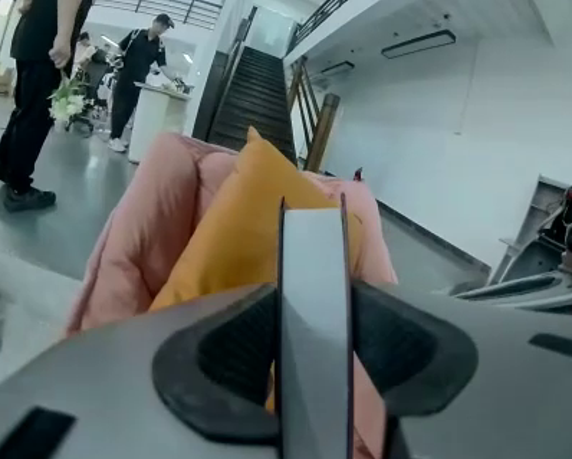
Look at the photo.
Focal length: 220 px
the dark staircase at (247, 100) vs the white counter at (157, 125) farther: the dark staircase
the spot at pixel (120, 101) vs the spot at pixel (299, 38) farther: the spot at pixel (299, 38)
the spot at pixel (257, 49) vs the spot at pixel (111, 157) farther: the spot at pixel (257, 49)
